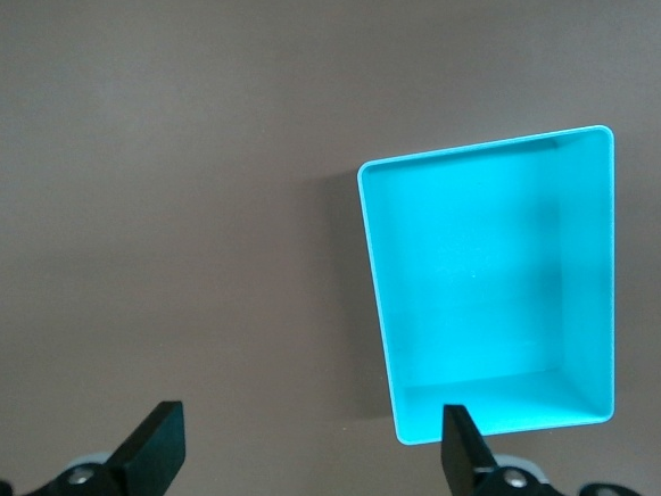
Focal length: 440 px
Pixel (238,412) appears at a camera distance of 60.8 cm.
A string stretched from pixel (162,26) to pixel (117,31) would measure 5.1 cm.
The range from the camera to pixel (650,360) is 55.0 cm.
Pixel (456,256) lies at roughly 53.6 cm from the camera.
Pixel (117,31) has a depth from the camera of 50.4 cm.
